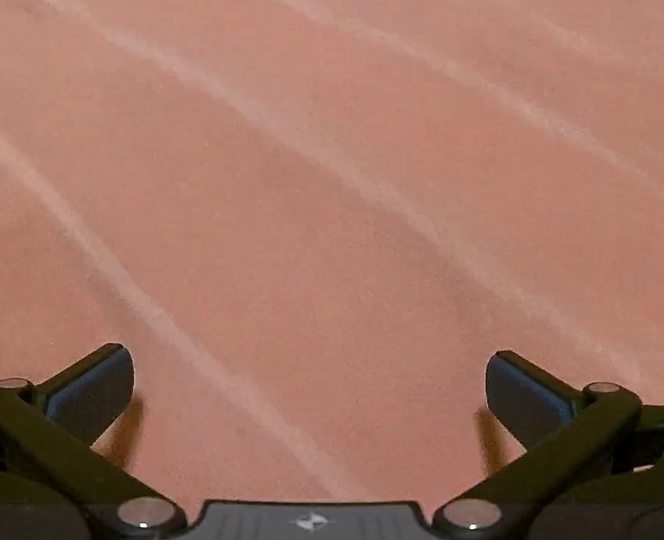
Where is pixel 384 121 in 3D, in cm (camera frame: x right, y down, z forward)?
(2.2, -6.2, 22.7)

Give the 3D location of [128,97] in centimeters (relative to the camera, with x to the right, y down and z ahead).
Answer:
(-9.2, -7.7, 23.0)

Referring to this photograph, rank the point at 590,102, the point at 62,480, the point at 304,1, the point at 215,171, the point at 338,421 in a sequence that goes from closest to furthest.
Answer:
the point at 62,480 → the point at 338,421 → the point at 215,171 → the point at 590,102 → the point at 304,1

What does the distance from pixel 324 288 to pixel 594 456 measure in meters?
0.12

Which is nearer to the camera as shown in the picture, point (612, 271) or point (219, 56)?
point (612, 271)

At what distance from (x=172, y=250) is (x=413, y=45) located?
0.16 metres

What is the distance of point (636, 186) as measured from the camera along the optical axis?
0.696 feet

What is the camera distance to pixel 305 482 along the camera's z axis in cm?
14.8

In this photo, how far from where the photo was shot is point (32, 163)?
8.13 inches

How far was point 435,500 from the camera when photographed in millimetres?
145

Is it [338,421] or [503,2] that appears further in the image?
[503,2]

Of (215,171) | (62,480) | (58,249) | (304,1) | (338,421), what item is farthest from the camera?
(304,1)

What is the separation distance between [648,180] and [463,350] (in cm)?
12.5

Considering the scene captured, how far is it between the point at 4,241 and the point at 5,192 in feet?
0.08

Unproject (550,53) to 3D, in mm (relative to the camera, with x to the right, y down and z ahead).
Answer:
(119, -114, 265)

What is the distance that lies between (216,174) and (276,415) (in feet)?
0.32

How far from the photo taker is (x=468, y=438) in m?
0.16

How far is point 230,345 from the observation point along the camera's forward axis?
17.0 centimetres

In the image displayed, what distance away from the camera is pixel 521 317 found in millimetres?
178

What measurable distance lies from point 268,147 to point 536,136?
116mm

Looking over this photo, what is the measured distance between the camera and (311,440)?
15.5cm

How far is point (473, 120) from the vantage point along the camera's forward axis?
0.23 metres

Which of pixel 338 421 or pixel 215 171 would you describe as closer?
pixel 338 421
